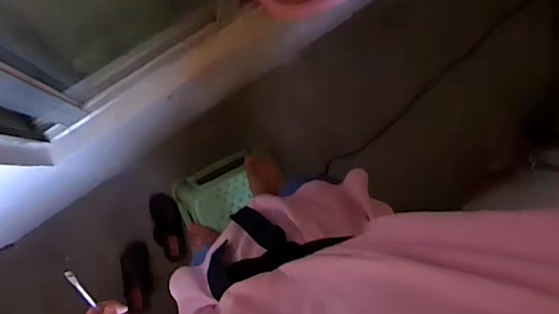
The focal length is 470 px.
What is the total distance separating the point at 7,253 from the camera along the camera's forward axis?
5.734 feet

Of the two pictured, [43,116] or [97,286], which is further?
[97,286]

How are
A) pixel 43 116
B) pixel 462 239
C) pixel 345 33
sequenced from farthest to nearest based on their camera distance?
pixel 345 33
pixel 43 116
pixel 462 239

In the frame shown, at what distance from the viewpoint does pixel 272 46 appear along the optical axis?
63.64 inches

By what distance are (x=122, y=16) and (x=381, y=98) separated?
2.624 feet

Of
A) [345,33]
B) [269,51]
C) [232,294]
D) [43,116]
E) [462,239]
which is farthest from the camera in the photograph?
[269,51]

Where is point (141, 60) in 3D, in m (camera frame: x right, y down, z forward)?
(-0.292, -0.204, 1.001)

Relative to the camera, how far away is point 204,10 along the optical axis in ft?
3.265

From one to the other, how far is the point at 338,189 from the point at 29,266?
60.10 inches

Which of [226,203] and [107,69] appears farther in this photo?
[226,203]

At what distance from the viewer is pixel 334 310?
0.388 meters

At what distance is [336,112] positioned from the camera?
5.014 ft

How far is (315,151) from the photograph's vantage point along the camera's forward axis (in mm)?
1611

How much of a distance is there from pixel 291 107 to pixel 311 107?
0.099 meters

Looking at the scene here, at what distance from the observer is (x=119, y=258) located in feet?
6.254

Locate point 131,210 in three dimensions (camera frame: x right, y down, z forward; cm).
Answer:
(-58.5, 21.3, 187.2)

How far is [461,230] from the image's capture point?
41.7 cm

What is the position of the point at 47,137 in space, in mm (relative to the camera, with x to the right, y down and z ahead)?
(-492, -41, 1006)

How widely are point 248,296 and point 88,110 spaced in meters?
0.688

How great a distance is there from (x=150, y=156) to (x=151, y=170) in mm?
55

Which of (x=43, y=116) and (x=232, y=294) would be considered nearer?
(x=232, y=294)

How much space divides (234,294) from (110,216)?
4.944 feet

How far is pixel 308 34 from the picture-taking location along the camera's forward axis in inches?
59.26
